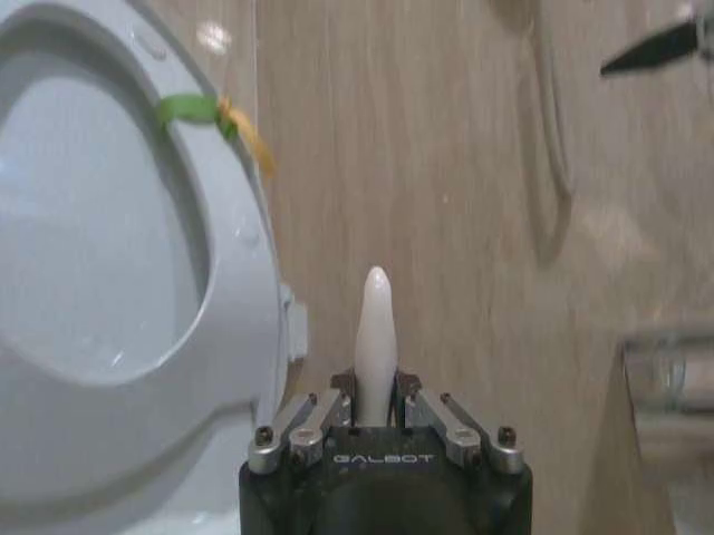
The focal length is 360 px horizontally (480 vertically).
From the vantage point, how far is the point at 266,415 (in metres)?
0.438

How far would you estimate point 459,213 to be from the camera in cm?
64.3

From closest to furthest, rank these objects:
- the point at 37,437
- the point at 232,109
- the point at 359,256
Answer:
1. the point at 37,437
2. the point at 232,109
3. the point at 359,256

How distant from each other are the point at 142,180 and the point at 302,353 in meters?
0.468

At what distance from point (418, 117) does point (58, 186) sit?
563 mm

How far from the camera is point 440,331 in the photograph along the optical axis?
2.133ft

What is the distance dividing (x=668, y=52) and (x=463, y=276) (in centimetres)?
37.4

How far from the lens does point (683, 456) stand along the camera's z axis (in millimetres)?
397

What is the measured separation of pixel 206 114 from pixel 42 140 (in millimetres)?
168

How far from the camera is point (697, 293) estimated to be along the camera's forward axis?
17.91 inches

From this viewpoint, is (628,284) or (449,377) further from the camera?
(449,377)

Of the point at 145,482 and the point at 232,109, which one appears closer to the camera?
the point at 145,482

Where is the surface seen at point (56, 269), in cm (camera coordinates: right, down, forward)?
(-28.0, 0.0, 33.1)

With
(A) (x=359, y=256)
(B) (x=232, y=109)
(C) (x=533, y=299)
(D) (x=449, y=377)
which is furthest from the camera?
(A) (x=359, y=256)

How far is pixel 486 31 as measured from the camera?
0.625 m

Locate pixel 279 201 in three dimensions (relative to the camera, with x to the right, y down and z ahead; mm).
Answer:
(-203, -131, 913)

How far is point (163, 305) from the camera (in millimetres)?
394

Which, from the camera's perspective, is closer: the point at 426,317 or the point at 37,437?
the point at 37,437

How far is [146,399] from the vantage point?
0.326m

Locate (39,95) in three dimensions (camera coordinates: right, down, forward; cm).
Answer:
(-32.2, -13.2, 36.2)

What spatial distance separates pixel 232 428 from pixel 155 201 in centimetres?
22.1

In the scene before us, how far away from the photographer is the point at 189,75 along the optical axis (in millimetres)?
480

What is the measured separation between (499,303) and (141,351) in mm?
508
